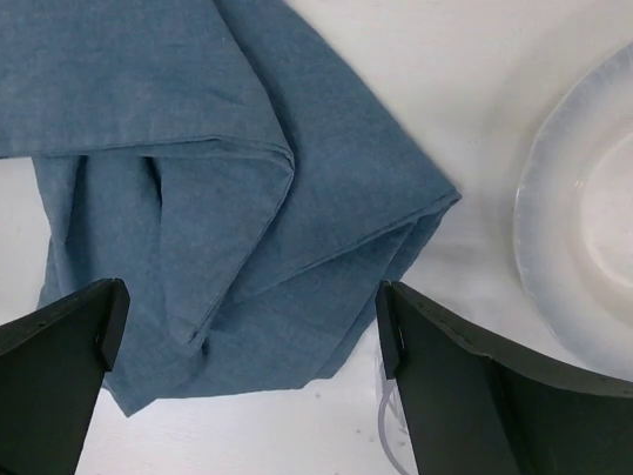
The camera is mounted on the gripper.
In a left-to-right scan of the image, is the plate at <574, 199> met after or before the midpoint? After
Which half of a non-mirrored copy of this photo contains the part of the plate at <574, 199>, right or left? Right
